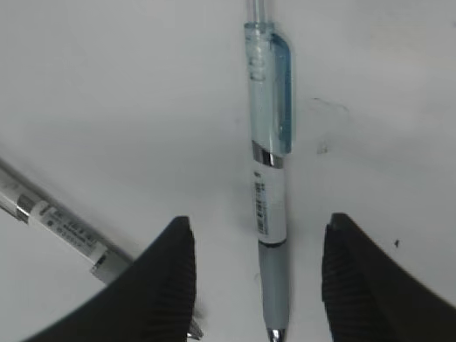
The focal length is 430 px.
Q1. Work out how far the gripper fingertips are from the pale blue pen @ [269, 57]. [centimeters]
A1. 6.1 cm

